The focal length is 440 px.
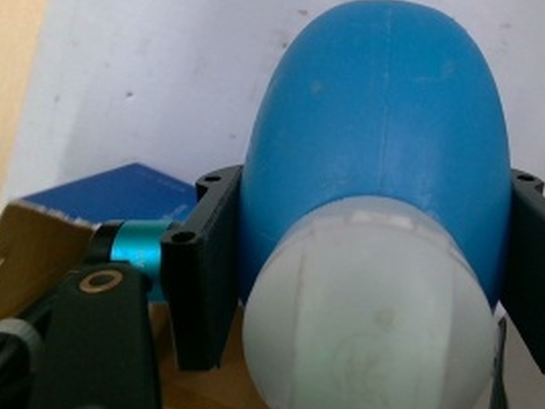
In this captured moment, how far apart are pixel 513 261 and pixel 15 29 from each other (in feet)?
1.588

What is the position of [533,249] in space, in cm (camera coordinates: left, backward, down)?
(-5.2, -8.3, 0.9)

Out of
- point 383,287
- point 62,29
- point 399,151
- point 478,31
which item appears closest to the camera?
point 383,287

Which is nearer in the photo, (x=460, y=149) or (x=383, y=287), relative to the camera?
(x=383, y=287)

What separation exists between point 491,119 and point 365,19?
3.6cm

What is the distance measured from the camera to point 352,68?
3.48 inches

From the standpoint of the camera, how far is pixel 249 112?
40.6 centimetres

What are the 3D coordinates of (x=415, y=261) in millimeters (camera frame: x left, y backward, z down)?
(-21, -62, 8)

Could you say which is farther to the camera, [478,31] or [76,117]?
[76,117]

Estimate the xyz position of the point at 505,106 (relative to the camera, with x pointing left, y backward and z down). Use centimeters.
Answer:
(-20.6, -36.6, -8.7)

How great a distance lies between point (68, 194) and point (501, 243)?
0.952ft

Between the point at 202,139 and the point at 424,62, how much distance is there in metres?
0.347

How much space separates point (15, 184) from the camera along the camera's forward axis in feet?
1.519

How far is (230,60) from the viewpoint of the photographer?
0.397 meters

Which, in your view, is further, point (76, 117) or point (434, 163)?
point (76, 117)

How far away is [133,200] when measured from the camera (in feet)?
1.142

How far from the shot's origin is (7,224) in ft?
0.937

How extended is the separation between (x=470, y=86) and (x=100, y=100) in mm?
398

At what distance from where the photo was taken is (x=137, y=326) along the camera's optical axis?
6.4 cm

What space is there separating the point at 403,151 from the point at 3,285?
0.309 metres

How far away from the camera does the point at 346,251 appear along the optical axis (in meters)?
0.064

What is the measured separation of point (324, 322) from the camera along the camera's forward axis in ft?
0.199

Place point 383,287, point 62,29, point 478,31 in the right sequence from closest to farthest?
point 383,287 → point 478,31 → point 62,29
